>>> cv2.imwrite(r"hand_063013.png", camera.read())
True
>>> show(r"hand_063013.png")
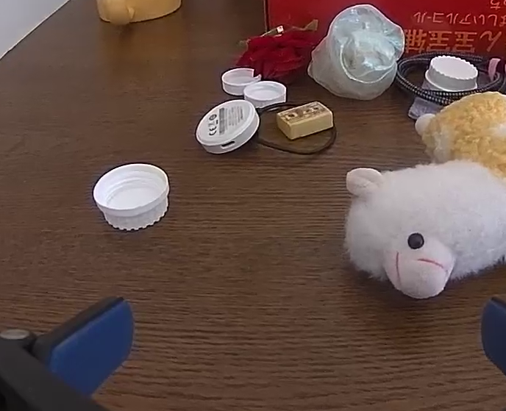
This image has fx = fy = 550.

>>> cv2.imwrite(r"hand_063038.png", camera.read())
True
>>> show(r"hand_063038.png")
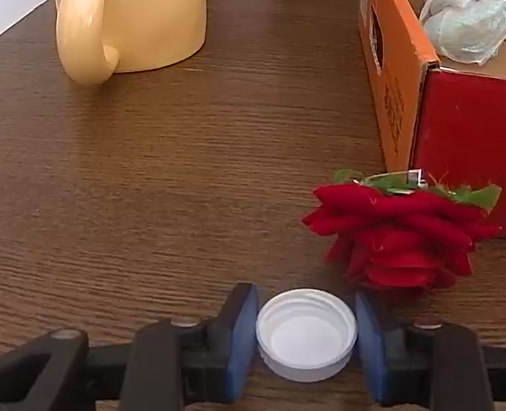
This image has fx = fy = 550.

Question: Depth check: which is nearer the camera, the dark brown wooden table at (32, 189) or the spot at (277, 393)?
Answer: That's the spot at (277, 393).

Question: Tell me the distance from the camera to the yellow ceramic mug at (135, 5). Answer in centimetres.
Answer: Somewhere near 28.6 centimeters.

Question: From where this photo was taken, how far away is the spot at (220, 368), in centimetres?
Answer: About 10.0 centimeters from the camera.

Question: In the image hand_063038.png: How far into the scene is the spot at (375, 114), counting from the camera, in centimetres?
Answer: The camera is 27.8 centimeters from the spot at (375, 114).

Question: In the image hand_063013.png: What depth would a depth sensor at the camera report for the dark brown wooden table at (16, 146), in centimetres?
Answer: Maybe 36.8 centimeters.

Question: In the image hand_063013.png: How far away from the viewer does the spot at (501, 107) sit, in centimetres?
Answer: 26.6 centimeters, roughly.

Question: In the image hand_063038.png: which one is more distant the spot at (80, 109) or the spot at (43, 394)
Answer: The spot at (80, 109) is further.

